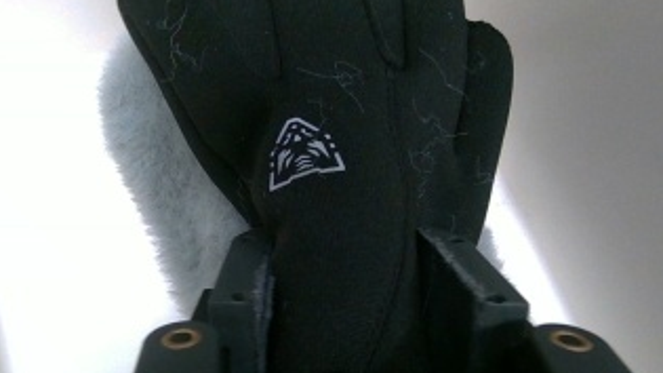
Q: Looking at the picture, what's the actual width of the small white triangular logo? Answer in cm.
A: 1.5
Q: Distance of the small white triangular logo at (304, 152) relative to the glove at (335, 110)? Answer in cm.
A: 1.4
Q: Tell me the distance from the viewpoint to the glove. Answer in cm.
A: 10.9
